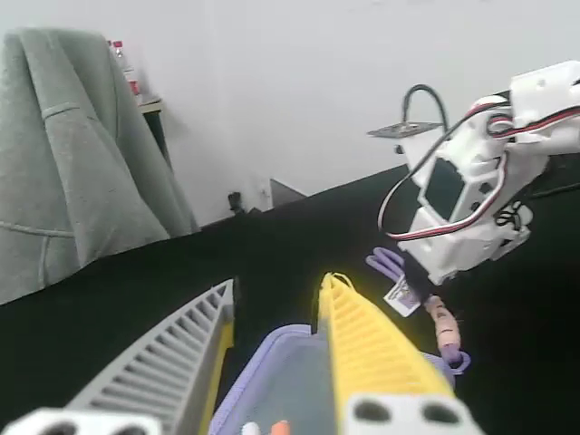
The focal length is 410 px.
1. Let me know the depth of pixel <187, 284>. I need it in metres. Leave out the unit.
0.46
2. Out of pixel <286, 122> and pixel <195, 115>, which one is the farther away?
pixel <195, 115>
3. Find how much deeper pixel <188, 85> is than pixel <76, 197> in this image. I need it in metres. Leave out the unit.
1.53
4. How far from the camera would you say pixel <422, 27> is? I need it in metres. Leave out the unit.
1.01
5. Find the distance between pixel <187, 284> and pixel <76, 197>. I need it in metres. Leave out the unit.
0.15
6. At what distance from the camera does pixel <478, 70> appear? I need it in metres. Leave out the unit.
0.92
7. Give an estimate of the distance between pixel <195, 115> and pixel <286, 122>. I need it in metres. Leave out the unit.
0.57
